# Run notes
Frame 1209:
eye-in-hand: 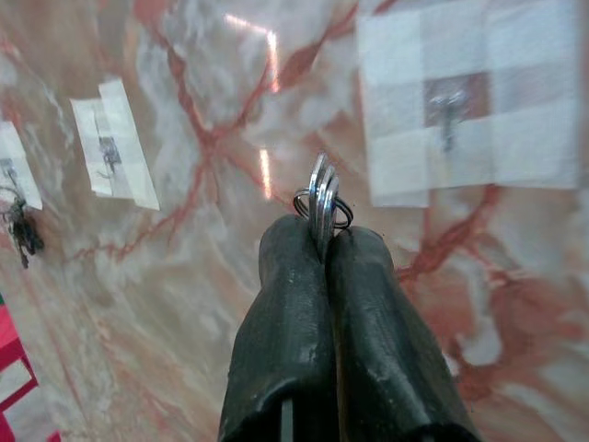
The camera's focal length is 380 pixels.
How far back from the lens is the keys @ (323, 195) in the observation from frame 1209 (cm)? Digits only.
9.0
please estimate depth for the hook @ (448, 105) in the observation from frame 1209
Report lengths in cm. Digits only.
19.2
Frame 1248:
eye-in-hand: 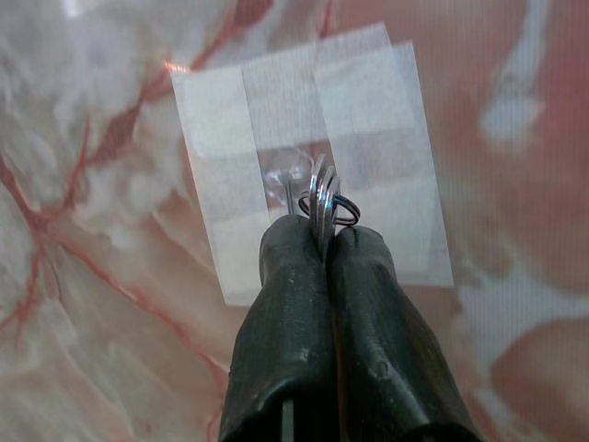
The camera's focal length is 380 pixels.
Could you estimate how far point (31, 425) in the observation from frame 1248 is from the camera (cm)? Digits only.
30.0
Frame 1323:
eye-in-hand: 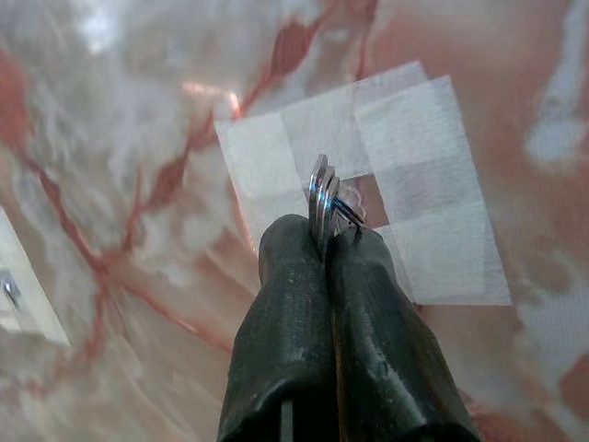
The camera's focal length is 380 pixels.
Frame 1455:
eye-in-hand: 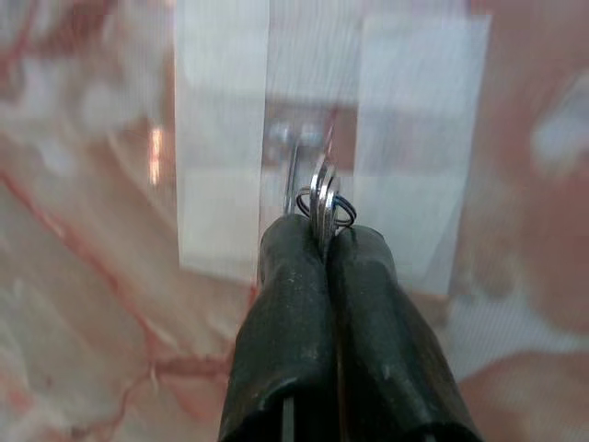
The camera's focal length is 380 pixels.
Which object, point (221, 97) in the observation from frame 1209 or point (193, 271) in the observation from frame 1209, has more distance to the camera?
point (193, 271) in the observation from frame 1209
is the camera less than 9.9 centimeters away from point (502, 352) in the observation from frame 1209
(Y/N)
N
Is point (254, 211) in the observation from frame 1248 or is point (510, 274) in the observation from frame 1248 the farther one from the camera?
point (254, 211) in the observation from frame 1248
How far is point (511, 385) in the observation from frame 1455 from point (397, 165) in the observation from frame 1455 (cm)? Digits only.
9.0
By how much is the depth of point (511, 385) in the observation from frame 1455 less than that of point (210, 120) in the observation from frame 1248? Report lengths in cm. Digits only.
2.5
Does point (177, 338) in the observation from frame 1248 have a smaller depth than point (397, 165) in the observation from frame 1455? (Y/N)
N
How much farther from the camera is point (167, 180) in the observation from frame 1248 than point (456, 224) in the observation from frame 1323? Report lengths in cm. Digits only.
3.8
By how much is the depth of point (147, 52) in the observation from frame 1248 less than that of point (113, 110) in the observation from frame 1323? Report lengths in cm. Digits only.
3.3
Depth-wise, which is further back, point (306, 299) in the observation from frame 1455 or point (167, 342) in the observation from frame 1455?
point (167, 342) in the observation from frame 1455
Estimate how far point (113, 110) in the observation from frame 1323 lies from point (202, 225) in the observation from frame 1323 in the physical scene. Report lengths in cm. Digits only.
7.6
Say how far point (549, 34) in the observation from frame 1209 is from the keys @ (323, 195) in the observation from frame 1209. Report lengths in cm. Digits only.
14.9
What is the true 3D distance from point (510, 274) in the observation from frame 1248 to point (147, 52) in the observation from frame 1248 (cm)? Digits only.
16.8
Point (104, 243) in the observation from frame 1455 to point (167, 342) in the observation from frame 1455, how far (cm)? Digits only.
5.3
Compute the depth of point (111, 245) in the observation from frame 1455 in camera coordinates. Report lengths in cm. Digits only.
16.3
